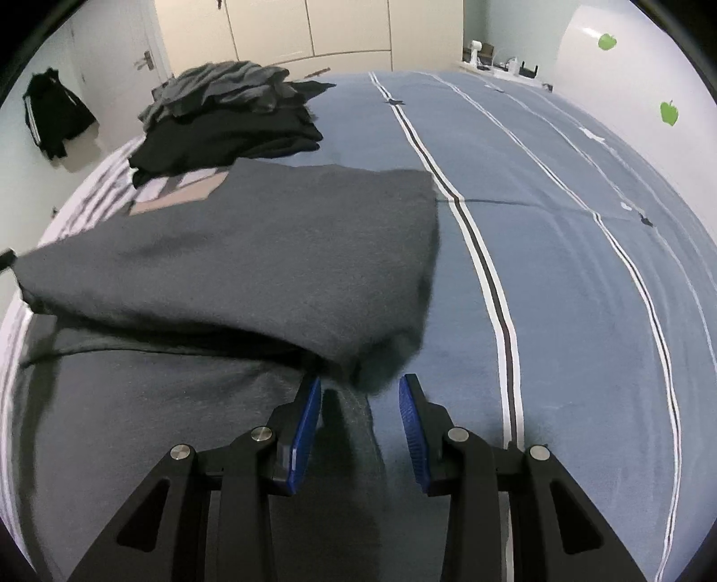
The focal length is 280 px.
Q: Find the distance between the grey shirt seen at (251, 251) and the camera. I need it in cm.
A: 16.4 centimeters
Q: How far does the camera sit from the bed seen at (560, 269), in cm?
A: 17.8 centimeters
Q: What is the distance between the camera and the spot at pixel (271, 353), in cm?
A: 15.0 centimeters
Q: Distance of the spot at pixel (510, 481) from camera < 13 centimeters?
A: Yes
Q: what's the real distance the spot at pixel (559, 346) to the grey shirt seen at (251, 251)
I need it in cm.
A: 21.2 centimeters
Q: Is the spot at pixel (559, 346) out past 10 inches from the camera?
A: No
